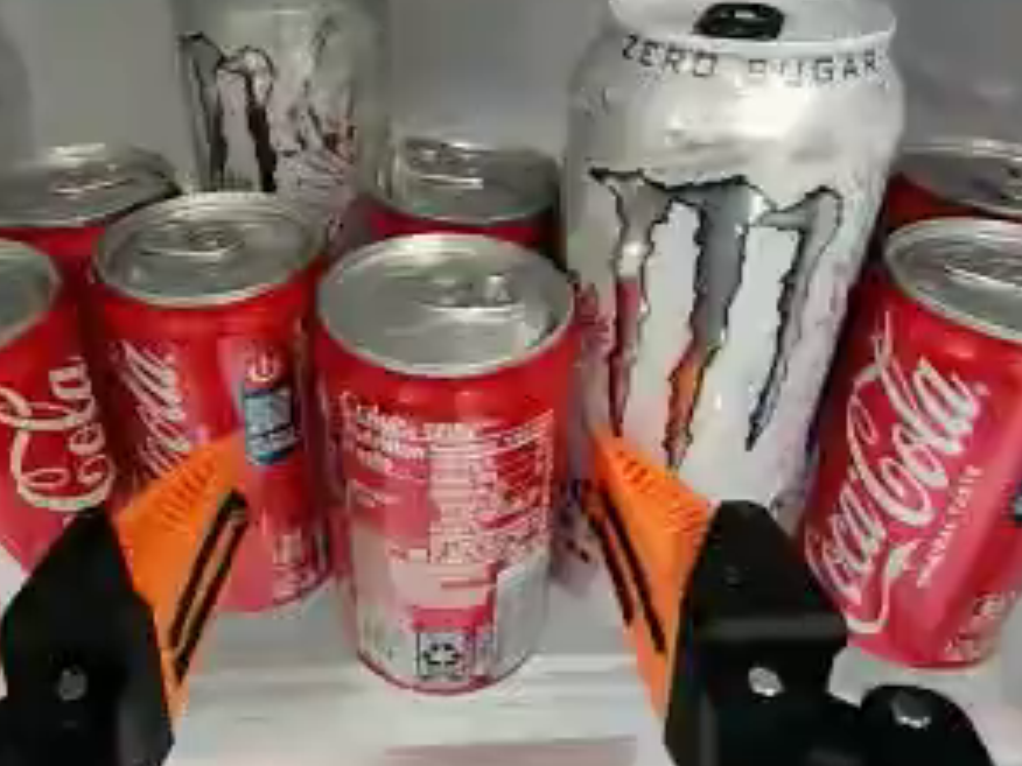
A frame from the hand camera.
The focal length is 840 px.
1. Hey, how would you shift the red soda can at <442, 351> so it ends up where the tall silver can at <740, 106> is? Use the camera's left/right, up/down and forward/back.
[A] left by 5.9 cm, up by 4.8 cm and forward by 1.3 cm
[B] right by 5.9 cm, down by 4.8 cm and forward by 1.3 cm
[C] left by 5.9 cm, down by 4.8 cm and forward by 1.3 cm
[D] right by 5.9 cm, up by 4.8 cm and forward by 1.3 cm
D
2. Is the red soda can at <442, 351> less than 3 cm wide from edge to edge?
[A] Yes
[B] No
B
